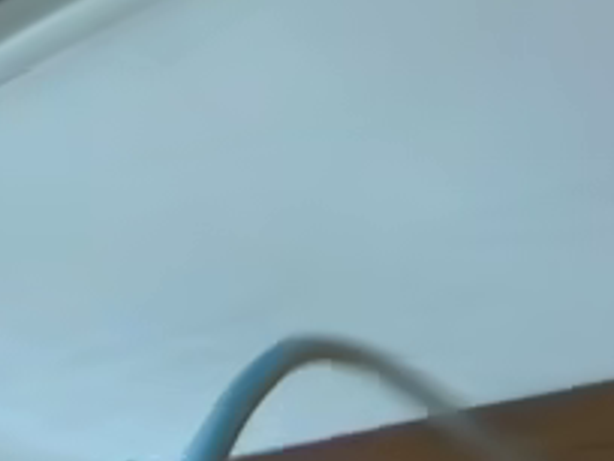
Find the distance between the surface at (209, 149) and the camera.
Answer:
0.546 metres.
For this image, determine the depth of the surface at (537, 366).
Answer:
0.646 metres.
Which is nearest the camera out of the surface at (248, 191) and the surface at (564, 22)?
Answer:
The surface at (564, 22).
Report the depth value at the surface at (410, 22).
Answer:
0.483 metres.
